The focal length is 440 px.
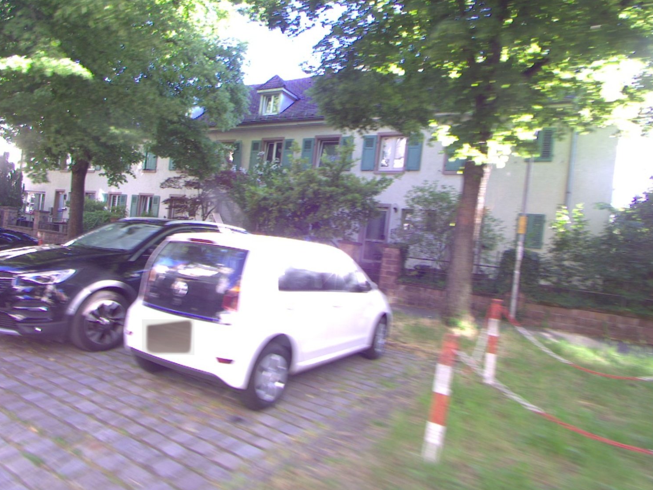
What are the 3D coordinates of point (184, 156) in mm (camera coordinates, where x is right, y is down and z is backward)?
(-4969, -2973, -15301)

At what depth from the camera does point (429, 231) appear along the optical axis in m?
13.2

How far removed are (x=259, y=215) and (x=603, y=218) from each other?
11.0m

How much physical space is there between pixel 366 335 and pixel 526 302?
668 cm

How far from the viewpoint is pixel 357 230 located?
47.0 feet

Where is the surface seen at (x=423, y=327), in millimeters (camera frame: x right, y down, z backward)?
(1798, 1458, -8005)

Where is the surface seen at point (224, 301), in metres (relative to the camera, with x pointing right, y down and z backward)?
(-0.82, 0.44, -3.48)

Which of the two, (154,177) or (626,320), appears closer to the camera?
(626,320)

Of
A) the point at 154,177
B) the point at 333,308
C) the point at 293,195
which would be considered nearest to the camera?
the point at 333,308

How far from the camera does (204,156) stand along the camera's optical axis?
14.2m

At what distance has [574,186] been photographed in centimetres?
1383

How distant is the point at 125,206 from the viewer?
2525 cm

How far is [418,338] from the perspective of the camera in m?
7.25

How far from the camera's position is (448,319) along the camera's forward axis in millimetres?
7958

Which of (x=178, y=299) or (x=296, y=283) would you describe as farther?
(x=296, y=283)

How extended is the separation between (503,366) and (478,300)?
18.4 ft

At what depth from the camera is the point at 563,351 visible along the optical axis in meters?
6.68

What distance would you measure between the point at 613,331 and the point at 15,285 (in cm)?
1103

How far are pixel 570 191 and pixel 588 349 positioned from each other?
763cm

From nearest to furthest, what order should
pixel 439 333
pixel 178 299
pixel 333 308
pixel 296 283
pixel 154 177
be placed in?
1. pixel 178 299
2. pixel 296 283
3. pixel 333 308
4. pixel 439 333
5. pixel 154 177

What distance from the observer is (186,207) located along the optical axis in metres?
22.7

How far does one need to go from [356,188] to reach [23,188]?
951 inches
